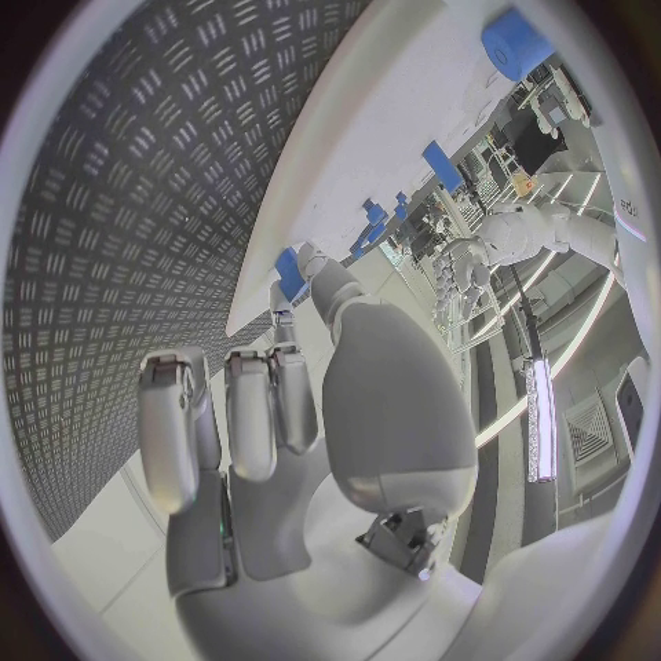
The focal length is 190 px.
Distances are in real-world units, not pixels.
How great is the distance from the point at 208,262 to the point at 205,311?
0.147 ft

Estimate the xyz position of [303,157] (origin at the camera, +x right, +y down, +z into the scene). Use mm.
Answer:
(-9, -56, 62)

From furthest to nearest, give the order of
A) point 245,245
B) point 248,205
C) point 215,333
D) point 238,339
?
1. point 238,339
2. point 215,333
3. point 245,245
4. point 248,205

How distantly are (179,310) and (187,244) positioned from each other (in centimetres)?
4.2

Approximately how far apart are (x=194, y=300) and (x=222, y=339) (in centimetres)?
9.3

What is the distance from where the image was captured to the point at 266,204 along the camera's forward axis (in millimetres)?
79

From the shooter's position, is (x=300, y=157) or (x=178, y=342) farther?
(x=178, y=342)

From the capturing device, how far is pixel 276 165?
68 millimetres

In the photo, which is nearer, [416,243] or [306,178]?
[306,178]

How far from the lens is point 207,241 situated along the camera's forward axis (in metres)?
0.07

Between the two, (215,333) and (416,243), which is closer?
(215,333)

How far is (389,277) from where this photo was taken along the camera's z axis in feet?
4.66

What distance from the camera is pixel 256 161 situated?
0.06m

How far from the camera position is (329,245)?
0.19 m

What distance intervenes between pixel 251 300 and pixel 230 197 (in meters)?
0.09

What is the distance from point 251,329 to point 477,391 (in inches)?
128.11

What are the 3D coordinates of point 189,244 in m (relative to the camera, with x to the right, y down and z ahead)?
(-0.057, -0.029, 0.063)

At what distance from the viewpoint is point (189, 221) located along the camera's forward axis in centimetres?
5.5

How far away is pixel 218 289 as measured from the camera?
110mm

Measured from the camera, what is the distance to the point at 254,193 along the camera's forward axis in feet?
0.23

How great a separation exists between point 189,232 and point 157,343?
7.0 cm

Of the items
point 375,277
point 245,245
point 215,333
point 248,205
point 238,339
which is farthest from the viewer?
point 375,277

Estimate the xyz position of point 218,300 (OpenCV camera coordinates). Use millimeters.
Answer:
(-76, -17, 119)
